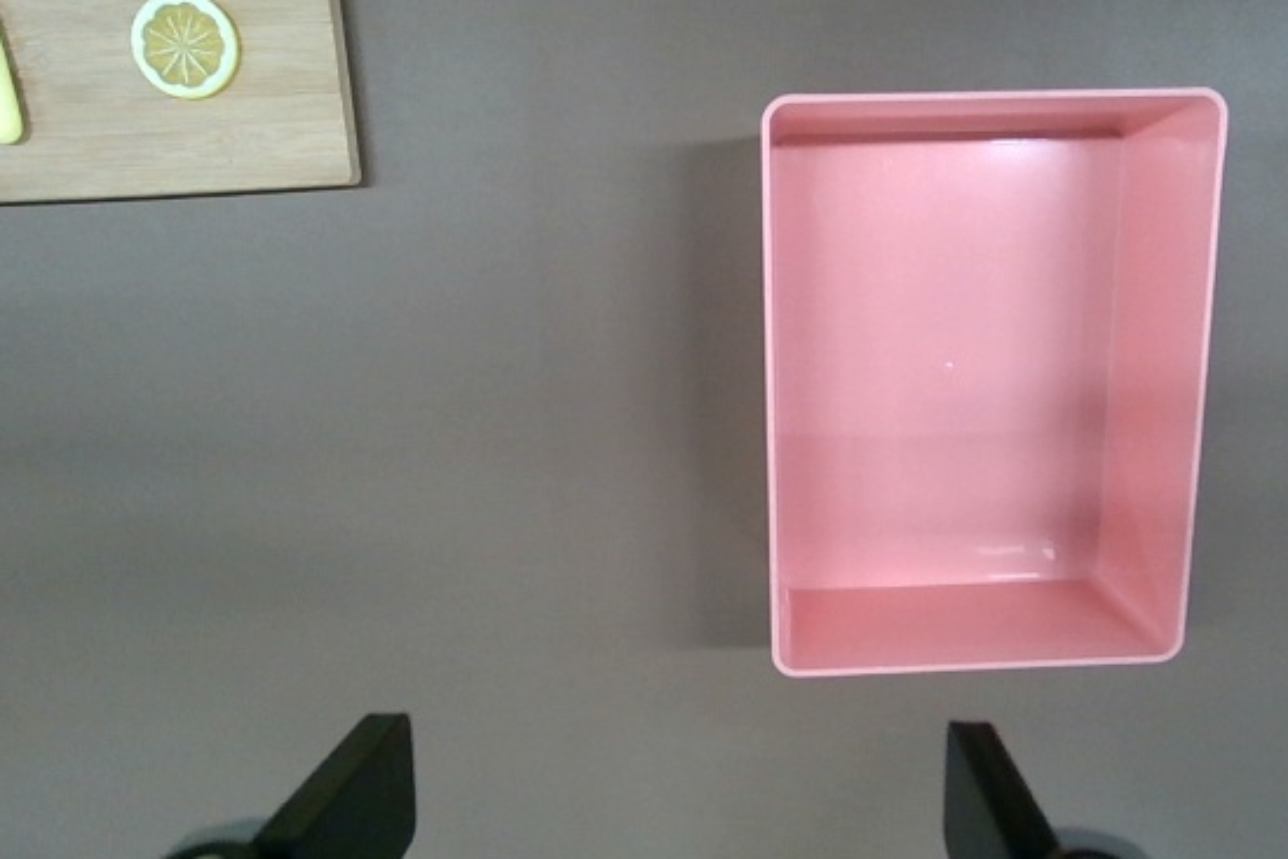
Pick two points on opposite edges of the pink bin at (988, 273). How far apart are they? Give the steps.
Real span: about 25.6 cm
Opposite edges: (769, 386), (1205, 378)
Span in pixels = sqrt((1205 - 769)^2 + (386 - 378)^2) = 436 px
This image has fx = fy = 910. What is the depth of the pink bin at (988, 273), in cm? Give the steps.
Depth = focal length * real span / span in pixels = 910 * 25.6 / 436 = 53.4 cm
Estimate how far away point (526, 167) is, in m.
0.557
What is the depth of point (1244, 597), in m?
0.630
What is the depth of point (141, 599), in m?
0.607
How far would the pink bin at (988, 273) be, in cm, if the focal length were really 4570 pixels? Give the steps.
Depth = focal length * real span / span in pixels = 4570 * 25.6 / 436 = 268.3 cm
